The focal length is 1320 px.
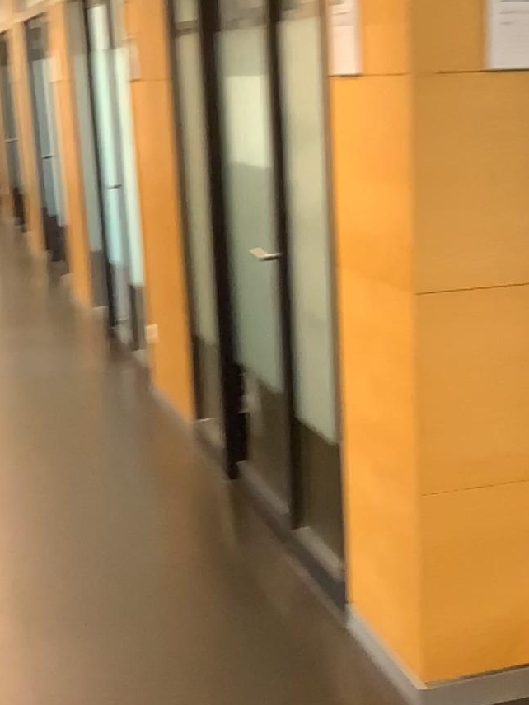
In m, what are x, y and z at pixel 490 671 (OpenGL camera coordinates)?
(0.58, -0.82, -3.33)

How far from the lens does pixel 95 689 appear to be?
3521 mm

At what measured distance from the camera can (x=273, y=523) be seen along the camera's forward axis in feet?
13.9

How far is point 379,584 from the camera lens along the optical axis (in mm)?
3300

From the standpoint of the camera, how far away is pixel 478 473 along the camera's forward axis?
3.23 meters

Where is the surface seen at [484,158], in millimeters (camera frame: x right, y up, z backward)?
(514, 454, -3066)

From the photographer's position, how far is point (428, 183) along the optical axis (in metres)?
3.07

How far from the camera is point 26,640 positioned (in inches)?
152

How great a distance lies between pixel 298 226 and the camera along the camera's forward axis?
3666 millimetres

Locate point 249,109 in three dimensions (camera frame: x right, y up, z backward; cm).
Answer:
(-5, 78, -431)

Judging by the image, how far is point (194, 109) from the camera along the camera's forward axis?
5.02 meters

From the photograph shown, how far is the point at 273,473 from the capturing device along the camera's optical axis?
4.17 m
